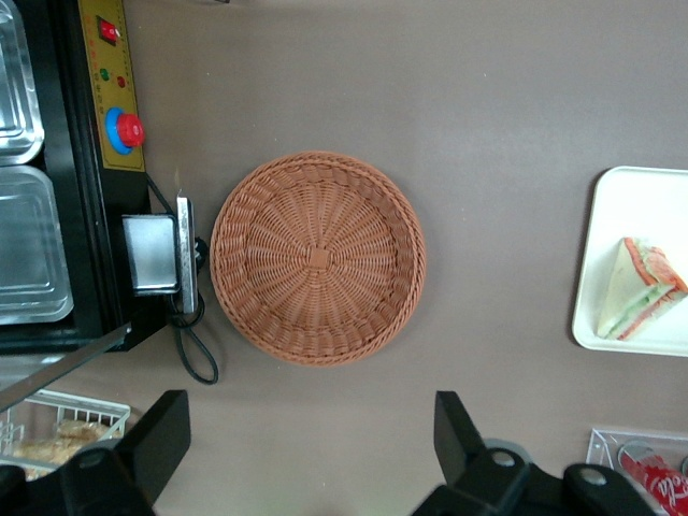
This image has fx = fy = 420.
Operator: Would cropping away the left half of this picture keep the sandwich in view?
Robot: yes
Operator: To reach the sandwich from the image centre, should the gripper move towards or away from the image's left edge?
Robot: away from
